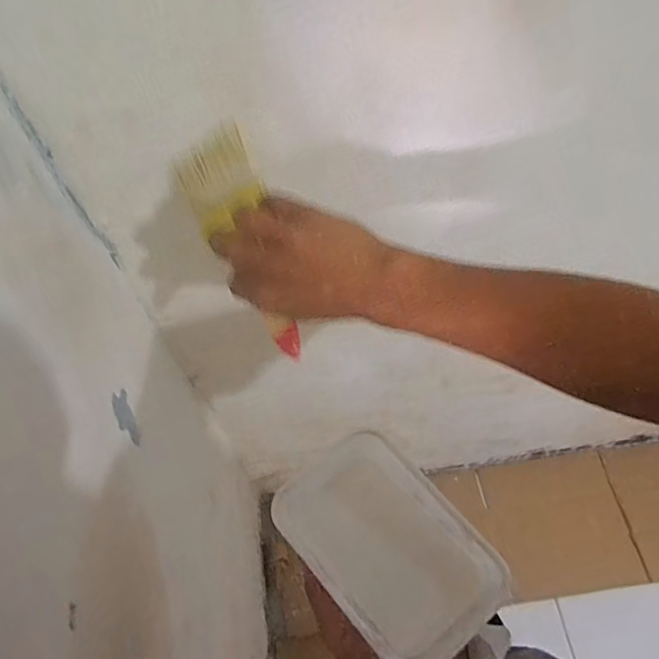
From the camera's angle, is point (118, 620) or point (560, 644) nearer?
point (118, 620)

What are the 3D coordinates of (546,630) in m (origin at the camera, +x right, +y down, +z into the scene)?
(0.479, 0.667, 1.232)

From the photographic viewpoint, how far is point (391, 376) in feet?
3.162

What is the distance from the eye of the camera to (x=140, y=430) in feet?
1.801

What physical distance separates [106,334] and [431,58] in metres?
0.360

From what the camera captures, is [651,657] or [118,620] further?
[651,657]

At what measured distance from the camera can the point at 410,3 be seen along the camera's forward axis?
1.226 feet

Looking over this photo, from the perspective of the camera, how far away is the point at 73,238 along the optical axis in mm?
456

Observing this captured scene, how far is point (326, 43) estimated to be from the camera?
388mm

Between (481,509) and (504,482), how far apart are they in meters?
0.099

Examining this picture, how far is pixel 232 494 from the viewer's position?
3.458ft

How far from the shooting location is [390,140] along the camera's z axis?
0.476 metres

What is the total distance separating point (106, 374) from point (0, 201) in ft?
0.615

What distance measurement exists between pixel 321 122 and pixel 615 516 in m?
1.306

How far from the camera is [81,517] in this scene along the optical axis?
1.324 ft

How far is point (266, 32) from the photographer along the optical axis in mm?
373

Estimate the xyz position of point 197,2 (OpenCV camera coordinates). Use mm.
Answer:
(-84, -207, 348)

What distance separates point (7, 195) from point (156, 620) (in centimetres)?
41.4

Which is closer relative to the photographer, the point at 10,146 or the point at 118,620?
the point at 10,146

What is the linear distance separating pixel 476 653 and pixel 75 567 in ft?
3.457

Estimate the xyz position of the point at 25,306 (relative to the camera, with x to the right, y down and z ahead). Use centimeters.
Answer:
(-20.6, -1.6, 36.2)

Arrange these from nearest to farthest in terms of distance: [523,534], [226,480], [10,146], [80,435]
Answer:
[10,146] < [80,435] < [226,480] < [523,534]

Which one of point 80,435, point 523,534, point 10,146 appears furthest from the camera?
point 523,534
